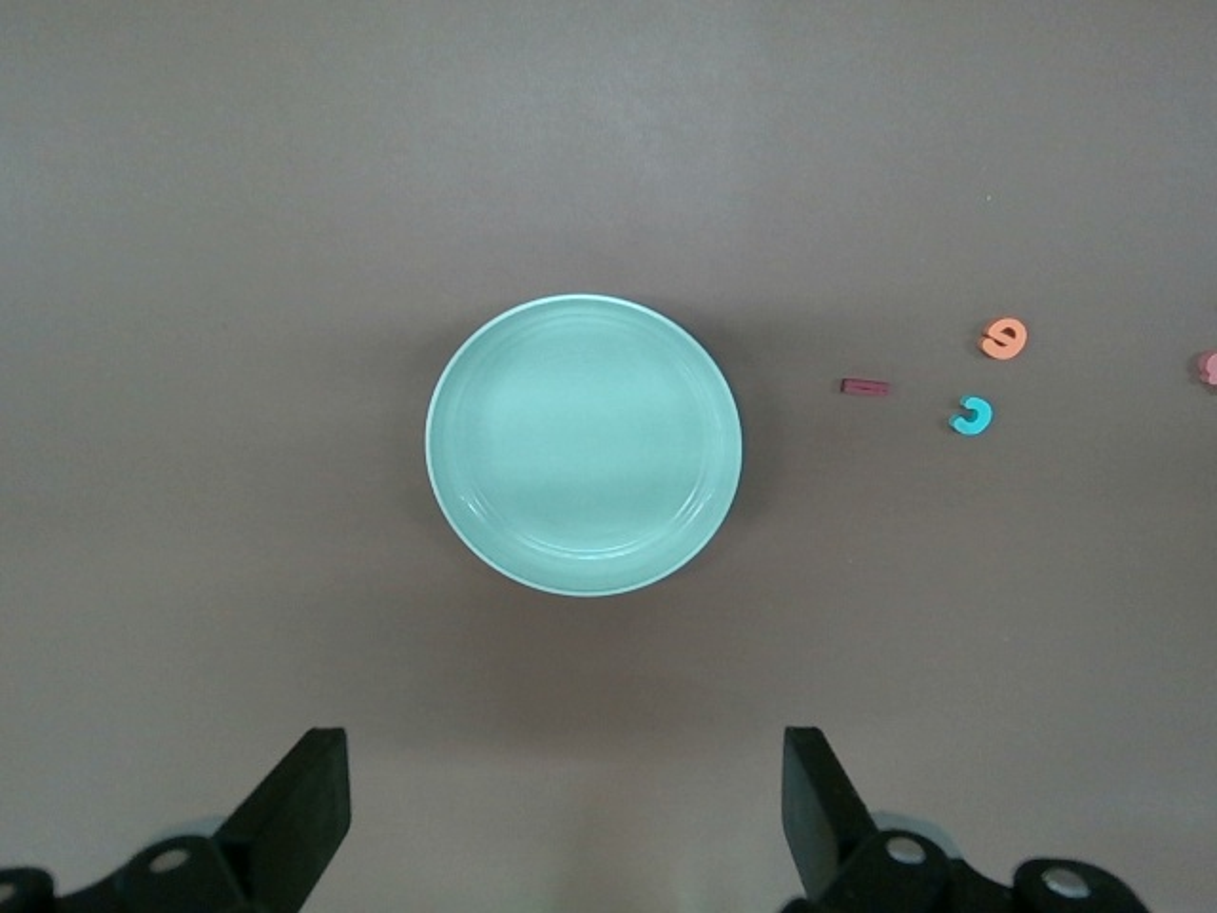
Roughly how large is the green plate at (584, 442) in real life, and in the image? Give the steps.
True size ≈ 19.5 cm
Edge pixels: (426, 445), (740, 445)
Size in pixels = 740 - 426 = 314 px
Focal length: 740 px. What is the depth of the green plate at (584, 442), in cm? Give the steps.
Distance = focal length · true size / size in pixels = 740 · 19.5 / 314 = 46.0 cm
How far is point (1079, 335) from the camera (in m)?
0.457
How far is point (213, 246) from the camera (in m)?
0.447
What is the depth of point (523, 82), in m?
0.417
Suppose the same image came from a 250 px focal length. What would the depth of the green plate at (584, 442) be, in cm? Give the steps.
Distance = focal length · true size / size in pixels = 250 · 19.5 / 314 = 15.5 cm
